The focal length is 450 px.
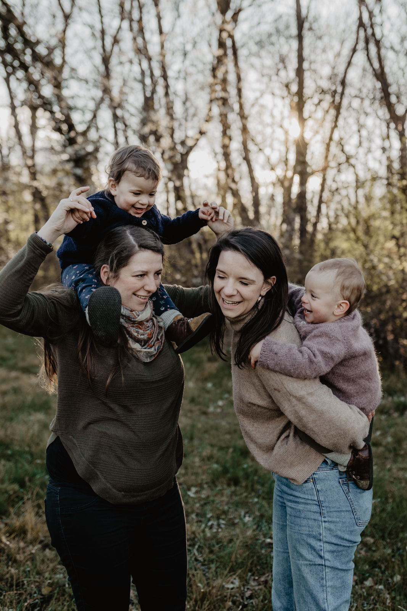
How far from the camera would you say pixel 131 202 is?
2.46 meters

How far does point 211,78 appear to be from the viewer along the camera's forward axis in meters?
8.71

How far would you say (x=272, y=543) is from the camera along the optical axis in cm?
345

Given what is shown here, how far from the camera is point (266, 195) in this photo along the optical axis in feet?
32.5

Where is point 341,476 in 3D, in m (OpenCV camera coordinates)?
(0.54, 0.67, 1.75)

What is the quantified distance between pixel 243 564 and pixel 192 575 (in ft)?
1.23

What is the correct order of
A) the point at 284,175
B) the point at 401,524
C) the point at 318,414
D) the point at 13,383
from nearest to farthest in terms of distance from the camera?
the point at 318,414 < the point at 401,524 < the point at 13,383 < the point at 284,175

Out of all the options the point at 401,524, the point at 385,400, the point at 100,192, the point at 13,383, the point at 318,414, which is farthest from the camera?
the point at 13,383

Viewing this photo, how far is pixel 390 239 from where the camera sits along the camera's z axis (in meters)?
7.44

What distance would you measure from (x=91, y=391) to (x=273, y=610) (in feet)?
4.49

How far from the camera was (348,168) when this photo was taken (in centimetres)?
902

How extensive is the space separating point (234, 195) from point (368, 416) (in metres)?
7.44

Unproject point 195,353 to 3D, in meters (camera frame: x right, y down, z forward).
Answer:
(-0.14, 0.91, 8.38)

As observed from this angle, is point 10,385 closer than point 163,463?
No

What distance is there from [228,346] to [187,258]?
200cm

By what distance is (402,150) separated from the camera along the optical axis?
7.74 metres

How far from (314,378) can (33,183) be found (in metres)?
13.0

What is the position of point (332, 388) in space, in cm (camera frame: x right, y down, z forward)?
(53, 34, 181)

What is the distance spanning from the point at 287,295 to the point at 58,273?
542 inches

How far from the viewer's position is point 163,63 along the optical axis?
29.0ft

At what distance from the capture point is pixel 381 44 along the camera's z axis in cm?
885
